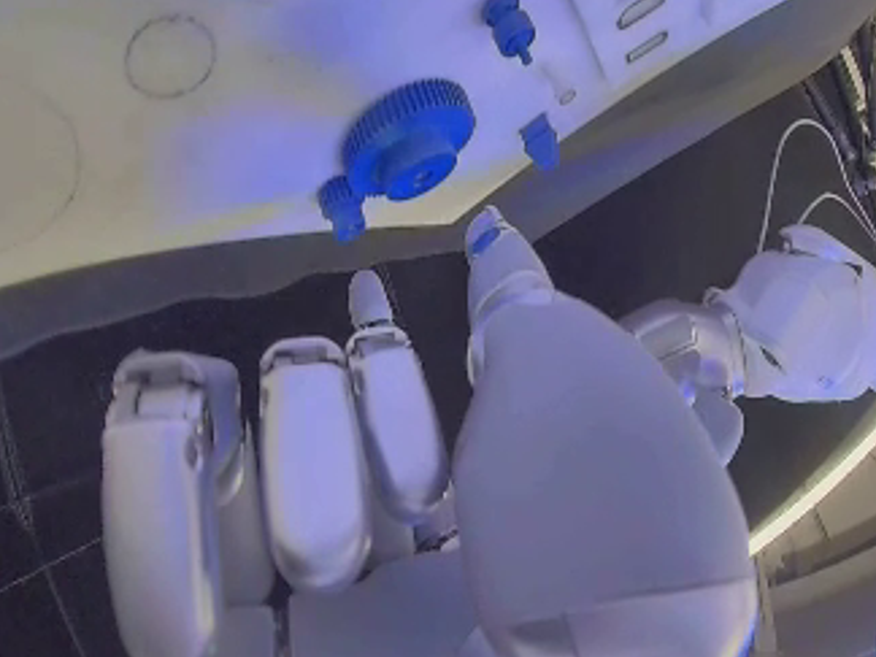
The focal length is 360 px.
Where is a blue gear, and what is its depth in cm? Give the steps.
Location: (409, 141)
Endpoints: (347, 173), (472, 110)
Size in pixels = sqrt((472 - 347)^2 + (173 - 110)^2) = 140 px
Physical size: about 5.7 cm
Distance from the camera = focal length * physical size / size in pixels = 360 * 5.7 / 140 = 14.7 cm
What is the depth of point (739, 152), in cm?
53.0
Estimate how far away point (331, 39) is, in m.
0.089
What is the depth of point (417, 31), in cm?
10.4
